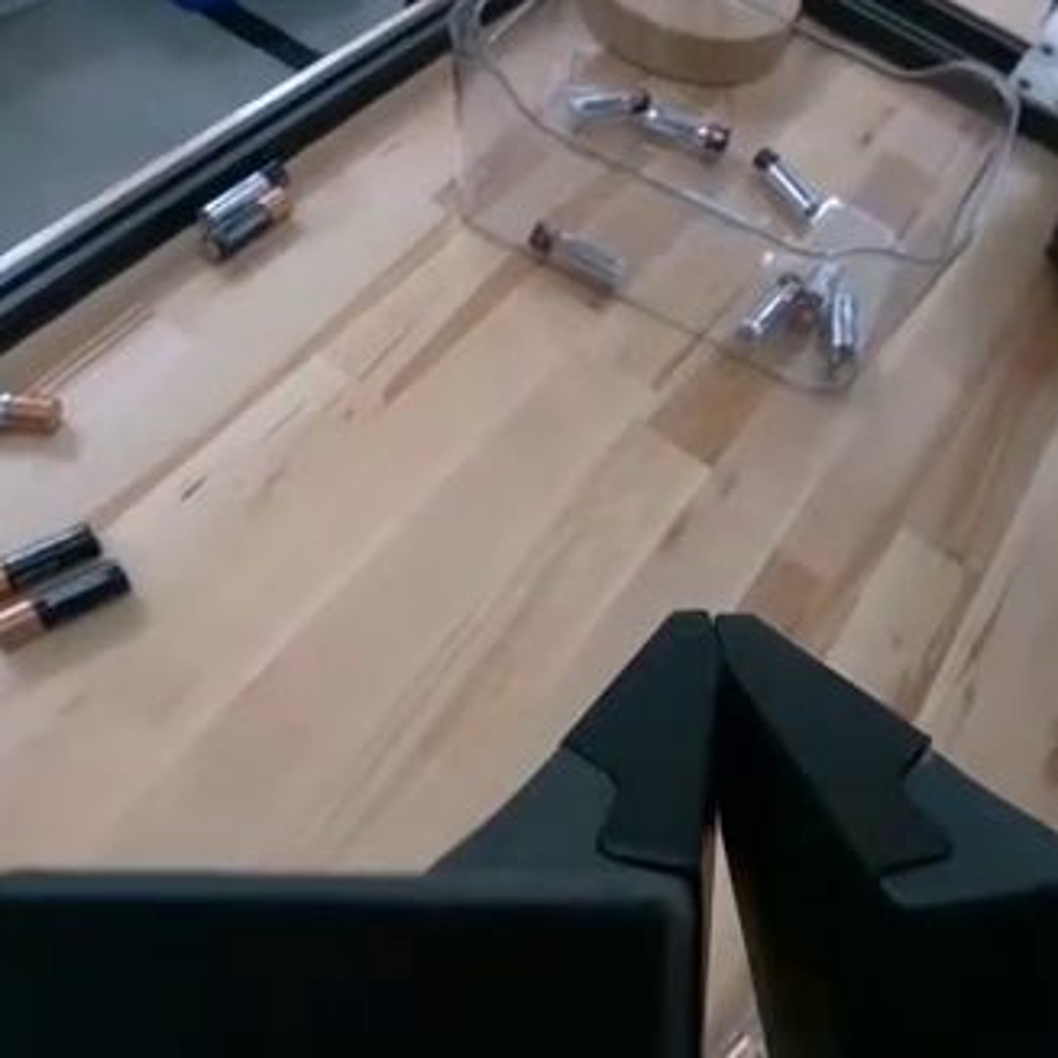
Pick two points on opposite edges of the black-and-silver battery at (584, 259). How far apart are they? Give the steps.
True size ≈ 5.3 cm
Edge pixels: (532, 231), (623, 280)
Apparent size = √((623 - 532)² + (280 - 231)²) = 103 px
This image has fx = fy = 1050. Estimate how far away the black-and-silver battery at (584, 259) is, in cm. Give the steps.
Distance = focal length × true size / apparent size = 1050 × 5.3 / 103 = 54.0 cm
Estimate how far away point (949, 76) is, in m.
0.703
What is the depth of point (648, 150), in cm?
60.8
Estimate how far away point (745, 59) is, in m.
0.650
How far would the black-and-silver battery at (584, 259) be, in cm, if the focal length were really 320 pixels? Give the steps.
Distance = focal length × true size / apparent size = 320 × 5.3 / 103 = 16.5 cm
